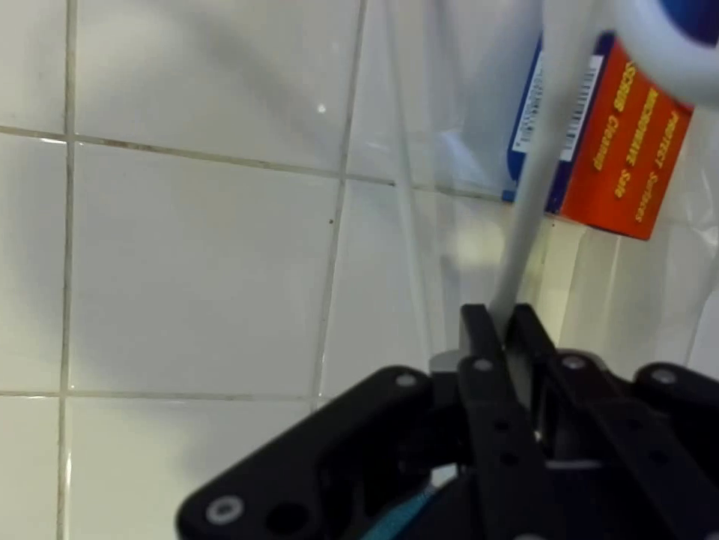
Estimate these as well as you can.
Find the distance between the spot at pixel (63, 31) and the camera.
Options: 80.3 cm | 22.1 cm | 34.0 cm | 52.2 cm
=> 22.1 cm
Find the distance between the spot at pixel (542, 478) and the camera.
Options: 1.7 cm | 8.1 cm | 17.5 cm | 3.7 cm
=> 8.1 cm
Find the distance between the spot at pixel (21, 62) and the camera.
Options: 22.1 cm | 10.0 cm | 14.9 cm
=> 22.1 cm
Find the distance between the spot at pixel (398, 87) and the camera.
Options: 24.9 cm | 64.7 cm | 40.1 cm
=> 24.9 cm
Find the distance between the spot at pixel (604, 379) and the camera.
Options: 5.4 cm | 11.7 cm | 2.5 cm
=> 11.7 cm
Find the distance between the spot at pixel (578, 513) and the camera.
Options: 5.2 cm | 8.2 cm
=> 8.2 cm
